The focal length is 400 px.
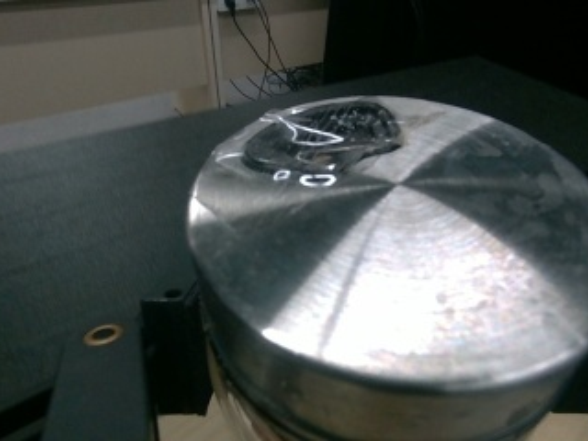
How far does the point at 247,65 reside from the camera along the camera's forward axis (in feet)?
5.66

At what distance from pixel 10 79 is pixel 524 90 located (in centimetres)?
150.5

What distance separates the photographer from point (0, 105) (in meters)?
1.35

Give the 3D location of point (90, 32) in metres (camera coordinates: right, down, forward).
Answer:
(-0.669, -0.623, 1.368)

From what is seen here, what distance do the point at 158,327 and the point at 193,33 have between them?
5.413 ft

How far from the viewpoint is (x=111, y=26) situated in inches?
54.62

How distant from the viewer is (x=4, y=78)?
1.32 metres

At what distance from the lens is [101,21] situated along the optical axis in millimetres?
1367

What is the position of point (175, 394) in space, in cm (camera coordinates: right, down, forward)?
(-2.6, 3.8, 8.9)

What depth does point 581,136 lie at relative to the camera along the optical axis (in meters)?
0.33

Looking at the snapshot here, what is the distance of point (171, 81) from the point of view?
1576 mm

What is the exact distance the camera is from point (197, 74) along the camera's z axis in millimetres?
1612

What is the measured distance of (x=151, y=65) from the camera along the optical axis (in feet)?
4.95

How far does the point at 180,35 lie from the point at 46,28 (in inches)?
16.42

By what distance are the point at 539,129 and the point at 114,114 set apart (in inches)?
59.66

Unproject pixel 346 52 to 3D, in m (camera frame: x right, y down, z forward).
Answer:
(0.143, -0.456, 1.071)
